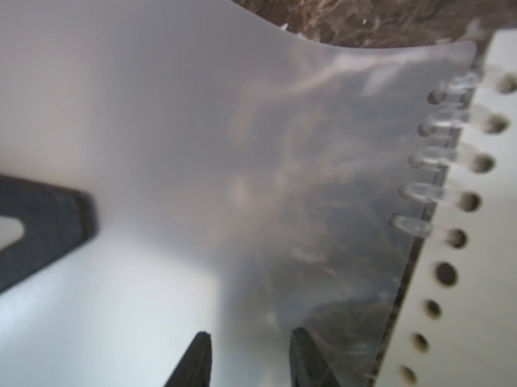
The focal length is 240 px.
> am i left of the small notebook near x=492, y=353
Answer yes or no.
Yes
